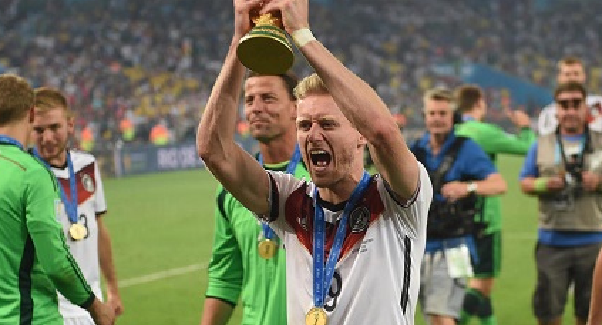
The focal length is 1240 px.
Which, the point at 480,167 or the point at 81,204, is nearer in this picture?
the point at 81,204

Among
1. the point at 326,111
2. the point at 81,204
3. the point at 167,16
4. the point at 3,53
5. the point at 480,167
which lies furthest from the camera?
the point at 167,16

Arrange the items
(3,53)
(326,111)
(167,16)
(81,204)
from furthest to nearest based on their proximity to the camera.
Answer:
1. (167,16)
2. (3,53)
3. (81,204)
4. (326,111)

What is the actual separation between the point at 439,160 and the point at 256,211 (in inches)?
203

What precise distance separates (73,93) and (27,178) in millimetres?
31816

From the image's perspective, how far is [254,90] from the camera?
4909 mm

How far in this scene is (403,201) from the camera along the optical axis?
3517mm

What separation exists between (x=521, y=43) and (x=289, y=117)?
49.5 meters

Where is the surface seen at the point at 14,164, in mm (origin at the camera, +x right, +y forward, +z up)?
(-1205, 5293, -9)

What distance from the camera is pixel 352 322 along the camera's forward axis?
3552 millimetres

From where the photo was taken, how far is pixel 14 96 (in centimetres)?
546

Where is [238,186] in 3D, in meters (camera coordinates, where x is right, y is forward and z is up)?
(-0.18, 3.66, -0.07)

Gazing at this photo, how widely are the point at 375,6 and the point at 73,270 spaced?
4696 cm

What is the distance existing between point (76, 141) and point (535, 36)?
29.0m

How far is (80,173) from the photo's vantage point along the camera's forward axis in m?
7.20

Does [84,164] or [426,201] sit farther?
[84,164]

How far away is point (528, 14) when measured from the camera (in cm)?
5493

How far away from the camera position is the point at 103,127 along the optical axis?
1350 inches

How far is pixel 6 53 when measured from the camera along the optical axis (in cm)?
3683

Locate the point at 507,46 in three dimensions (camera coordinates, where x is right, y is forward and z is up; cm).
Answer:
(882, 5284, 496)

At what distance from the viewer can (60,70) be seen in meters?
37.4

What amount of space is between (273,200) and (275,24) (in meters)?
0.72

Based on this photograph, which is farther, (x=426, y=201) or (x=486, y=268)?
(x=486, y=268)
